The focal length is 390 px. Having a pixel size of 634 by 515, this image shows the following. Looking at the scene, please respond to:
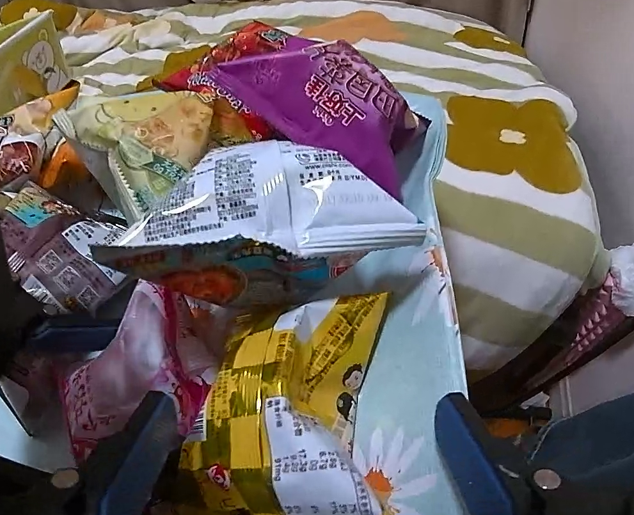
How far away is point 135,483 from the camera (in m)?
0.07

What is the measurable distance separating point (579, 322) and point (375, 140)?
700 millimetres

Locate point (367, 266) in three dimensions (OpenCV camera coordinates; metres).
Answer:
(0.022, 0.004, 0.173)

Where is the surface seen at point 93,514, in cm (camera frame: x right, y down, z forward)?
(-4.5, 5.0, 5.7)

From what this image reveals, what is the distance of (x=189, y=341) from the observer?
5.50 inches

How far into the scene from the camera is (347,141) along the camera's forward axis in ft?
0.72

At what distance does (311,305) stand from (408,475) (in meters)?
0.07

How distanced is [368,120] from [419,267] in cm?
10.0

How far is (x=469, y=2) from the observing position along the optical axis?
1.12 meters

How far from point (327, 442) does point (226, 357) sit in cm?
5.0

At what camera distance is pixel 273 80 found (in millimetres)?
218

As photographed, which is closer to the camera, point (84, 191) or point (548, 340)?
point (84, 191)

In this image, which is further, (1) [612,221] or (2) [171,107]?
(1) [612,221]

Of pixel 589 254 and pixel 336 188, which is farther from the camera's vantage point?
pixel 589 254

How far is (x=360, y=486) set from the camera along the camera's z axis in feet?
0.35

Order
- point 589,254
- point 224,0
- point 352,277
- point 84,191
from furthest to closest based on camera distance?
point 224,0, point 589,254, point 84,191, point 352,277

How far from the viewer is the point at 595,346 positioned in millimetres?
633

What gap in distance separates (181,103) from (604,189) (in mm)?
941

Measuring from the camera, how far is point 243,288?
0.14 meters

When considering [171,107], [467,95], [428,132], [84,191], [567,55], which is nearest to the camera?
[171,107]

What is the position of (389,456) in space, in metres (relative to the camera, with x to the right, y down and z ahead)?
(0.027, 0.071, 0.127)

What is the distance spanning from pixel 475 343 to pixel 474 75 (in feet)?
1.89

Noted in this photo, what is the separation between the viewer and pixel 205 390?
130 mm
